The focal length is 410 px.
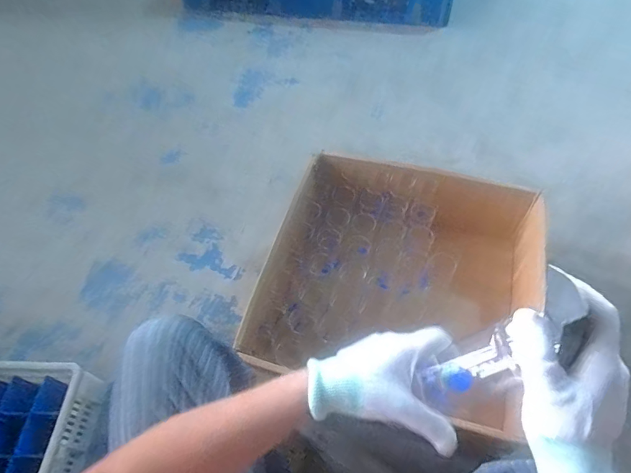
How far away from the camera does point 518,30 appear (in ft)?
5.368

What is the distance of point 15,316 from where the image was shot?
3.422 ft

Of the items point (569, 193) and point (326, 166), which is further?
point (569, 193)

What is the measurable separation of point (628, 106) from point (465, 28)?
0.702 metres

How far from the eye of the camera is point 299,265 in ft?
2.882

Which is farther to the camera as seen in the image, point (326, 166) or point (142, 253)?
point (142, 253)

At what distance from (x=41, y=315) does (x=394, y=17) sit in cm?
173.6

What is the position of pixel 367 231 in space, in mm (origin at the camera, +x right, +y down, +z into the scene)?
(118, -10, 924)

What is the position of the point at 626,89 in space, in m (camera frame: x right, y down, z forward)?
(1.066, -0.503, 1.410)

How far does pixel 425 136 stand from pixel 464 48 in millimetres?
545

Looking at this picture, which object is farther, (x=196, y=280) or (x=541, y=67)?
(x=541, y=67)

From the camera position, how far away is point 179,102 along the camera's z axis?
157.2cm

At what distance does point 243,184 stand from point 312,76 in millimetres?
630

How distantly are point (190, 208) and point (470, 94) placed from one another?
1009 mm

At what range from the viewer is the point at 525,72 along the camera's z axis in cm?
144.9

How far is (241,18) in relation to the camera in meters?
1.912

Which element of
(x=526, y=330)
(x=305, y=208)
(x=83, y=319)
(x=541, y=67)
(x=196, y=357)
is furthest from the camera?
(x=541, y=67)

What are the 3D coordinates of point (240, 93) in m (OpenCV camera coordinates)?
(-0.290, -0.550, 1.583)

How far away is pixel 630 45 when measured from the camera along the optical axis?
62.05 inches

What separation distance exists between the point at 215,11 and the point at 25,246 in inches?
52.66

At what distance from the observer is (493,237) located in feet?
3.341

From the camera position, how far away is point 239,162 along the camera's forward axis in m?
1.346

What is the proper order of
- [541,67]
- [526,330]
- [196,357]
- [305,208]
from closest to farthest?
1. [526,330]
2. [196,357]
3. [305,208]
4. [541,67]
